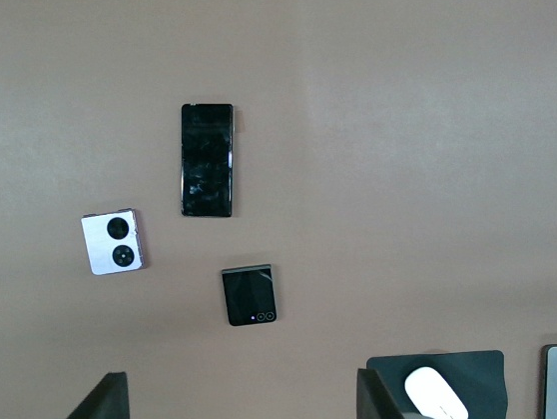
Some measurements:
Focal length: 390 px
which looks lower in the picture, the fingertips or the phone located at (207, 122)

the fingertips

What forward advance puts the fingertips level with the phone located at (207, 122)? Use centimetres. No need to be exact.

approx. 39 centimetres

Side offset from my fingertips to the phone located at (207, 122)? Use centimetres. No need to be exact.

left: 8 centimetres

